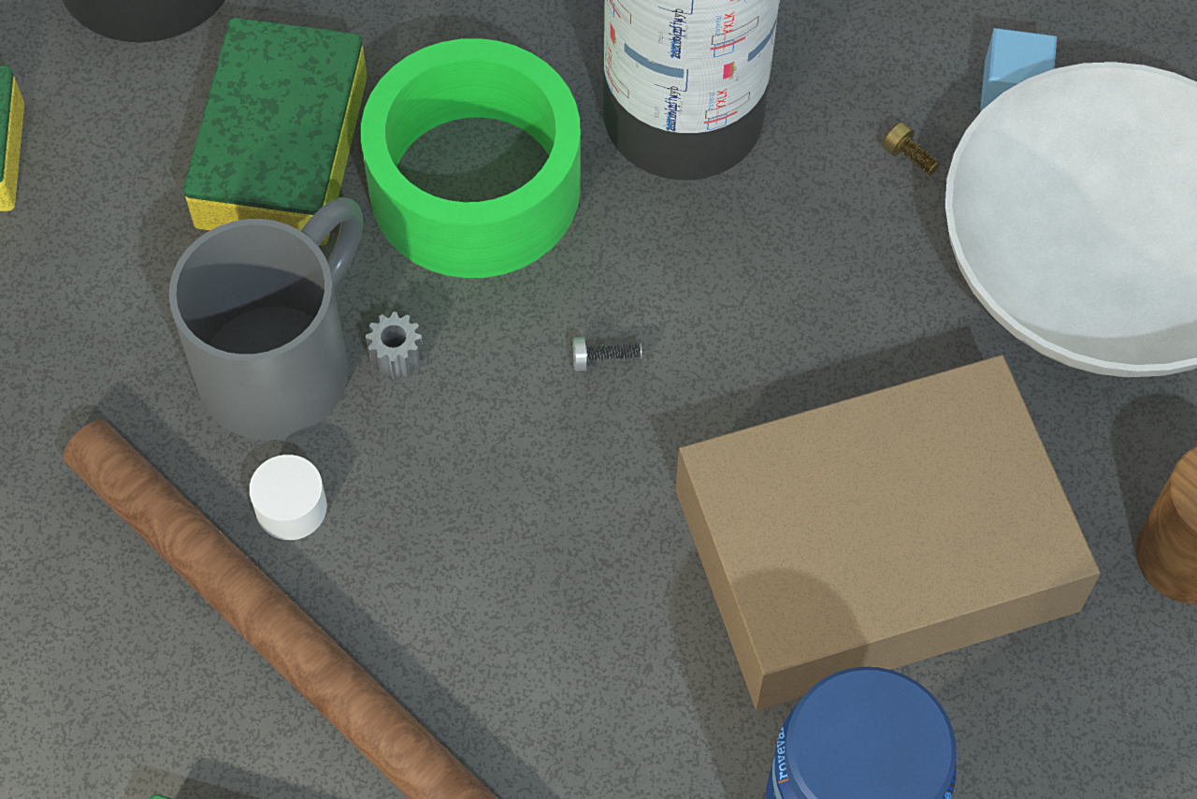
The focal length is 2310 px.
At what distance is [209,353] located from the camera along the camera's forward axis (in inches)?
37.20

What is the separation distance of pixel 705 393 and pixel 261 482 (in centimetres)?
19.9

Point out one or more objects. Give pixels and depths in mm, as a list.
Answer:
- gear (395, 337): 1025 mm
- cylinder (288, 497): 976 mm

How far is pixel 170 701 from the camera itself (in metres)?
0.957

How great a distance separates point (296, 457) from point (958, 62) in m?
0.372

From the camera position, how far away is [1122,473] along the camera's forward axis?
1.006m

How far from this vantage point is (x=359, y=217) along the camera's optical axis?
39.65 inches

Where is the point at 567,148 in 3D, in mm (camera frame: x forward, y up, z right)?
(1022, 111, -14)

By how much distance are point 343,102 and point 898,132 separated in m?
0.255

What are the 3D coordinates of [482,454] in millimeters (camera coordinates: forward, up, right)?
(1008, -24, -51)

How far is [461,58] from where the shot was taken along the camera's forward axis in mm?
1043

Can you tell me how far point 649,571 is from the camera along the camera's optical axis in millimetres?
984

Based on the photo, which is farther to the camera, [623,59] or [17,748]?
[623,59]

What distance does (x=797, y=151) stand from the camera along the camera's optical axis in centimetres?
107.9

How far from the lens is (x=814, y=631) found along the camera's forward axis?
92.5cm

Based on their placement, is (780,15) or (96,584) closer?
(96,584)

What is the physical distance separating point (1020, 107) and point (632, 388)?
22.0cm

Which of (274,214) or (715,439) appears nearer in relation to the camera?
(715,439)
